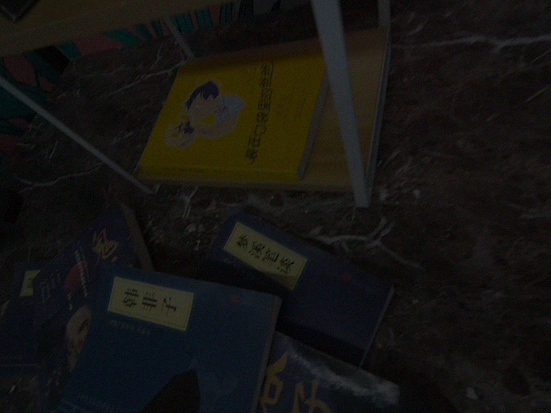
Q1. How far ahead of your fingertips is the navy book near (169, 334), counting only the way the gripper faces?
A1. The navy book near (169, 334): 13.5 cm.

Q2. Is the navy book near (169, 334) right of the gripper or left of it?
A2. For the navy book near (169, 334), it's left.

